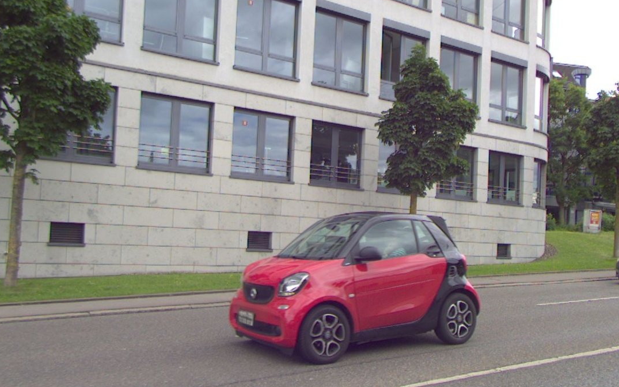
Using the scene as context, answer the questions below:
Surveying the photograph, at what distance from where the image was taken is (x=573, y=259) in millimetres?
20346

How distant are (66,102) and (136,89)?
3319 mm

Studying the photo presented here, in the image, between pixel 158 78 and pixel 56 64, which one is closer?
pixel 56 64

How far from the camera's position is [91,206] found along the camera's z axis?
48.0 feet

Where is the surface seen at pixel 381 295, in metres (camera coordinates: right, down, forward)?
(0.80, 1.09, 6.28)

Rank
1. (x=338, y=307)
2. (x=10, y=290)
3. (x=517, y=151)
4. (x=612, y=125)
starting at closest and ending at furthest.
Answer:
(x=338, y=307), (x=10, y=290), (x=612, y=125), (x=517, y=151)

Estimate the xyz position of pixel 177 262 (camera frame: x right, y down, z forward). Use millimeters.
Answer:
(-3680, 1836, 15702)

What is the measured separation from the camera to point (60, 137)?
12.1 meters

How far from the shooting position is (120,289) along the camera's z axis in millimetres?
11080

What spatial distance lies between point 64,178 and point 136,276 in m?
3.24

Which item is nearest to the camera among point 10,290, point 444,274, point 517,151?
point 444,274

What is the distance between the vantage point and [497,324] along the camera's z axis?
22.7 feet

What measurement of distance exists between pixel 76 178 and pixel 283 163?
6126 mm

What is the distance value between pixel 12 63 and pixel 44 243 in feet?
16.0

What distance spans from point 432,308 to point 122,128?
36.5ft

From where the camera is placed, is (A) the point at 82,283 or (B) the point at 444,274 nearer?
(B) the point at 444,274

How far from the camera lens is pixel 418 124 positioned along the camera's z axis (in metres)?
16.5

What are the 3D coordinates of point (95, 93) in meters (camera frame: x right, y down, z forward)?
(-4.52, -2.04, 12.03)

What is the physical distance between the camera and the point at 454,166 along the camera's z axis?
17372 mm

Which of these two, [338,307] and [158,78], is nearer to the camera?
[338,307]

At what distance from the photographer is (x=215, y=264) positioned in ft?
53.6

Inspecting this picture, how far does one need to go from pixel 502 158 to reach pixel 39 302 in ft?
73.1

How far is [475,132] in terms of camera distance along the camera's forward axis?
22.0 metres
